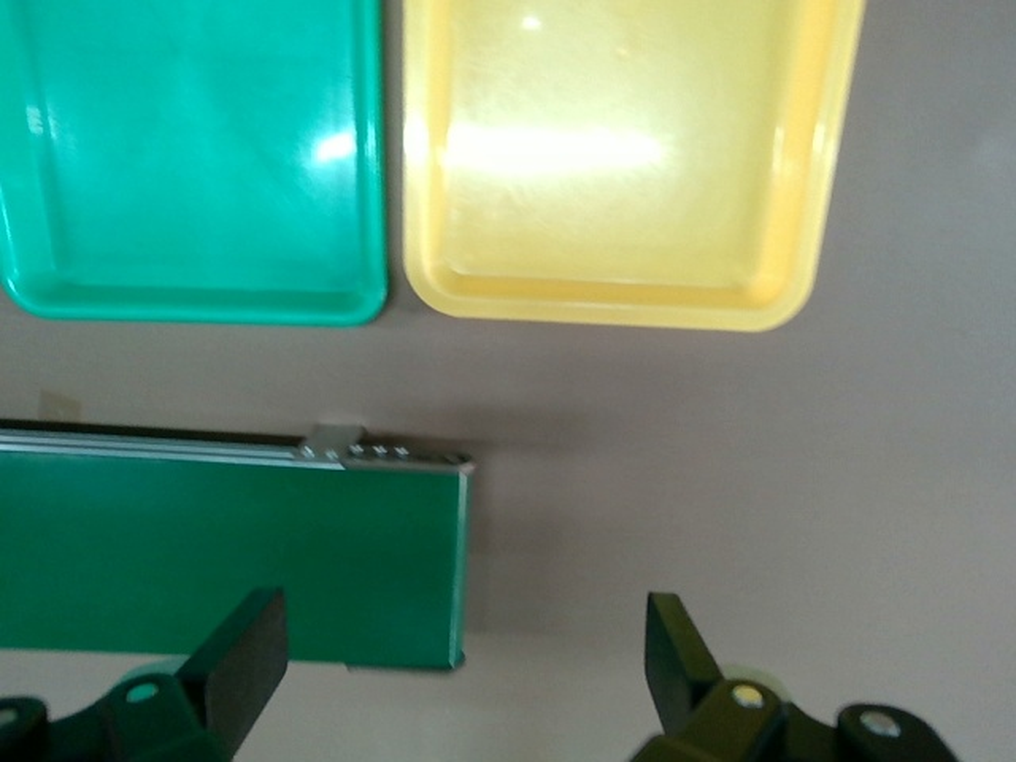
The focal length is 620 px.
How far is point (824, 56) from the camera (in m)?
0.367
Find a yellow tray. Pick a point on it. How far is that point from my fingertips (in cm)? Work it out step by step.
Where the fingertips would meet: pixel (471, 607), depth: about 16.4 cm
Yellow tray: pixel (623, 159), depth: about 40.3 cm
Ahead = object depth - fingertip depth = 40.3 - 16.4 = 23.9 cm
Right of the fingertips: about 8.4 cm
Down from the fingertips: about -20.7 cm
Total distance = sqrt(ahead^2 + right^2 + down^2) = sqrt(23.9^2 + 8.4^2 + (-20.7)^2) = 32.7 cm
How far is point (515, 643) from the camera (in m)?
0.504
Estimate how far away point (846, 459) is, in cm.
46.0
